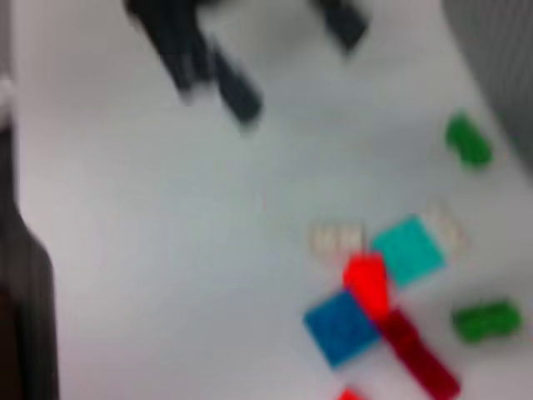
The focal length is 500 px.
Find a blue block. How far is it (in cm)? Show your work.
Location: (339, 325)
Edge pixels: (325, 301), (357, 354)
Size in pixels = √((357 - 325)² + (354 - 301)²) = 62 px
Physical size ≈ 3.1 cm
Depth = focal length × physical size / size in pixels = 500 × 3.1 / 62 = 25.0 cm
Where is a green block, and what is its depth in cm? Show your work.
Location: (465, 137)
Edge pixels: (449, 121), (487, 164)
Size in pixels = √((487 - 449)² + (164 - 121)²) = 57 px
Physical size ≈ 3.4 cm
Depth = focal length × physical size / size in pixels = 500 × 3.4 / 57 = 29.8 cm
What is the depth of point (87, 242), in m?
0.320
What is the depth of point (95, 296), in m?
0.304
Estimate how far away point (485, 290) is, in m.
0.266
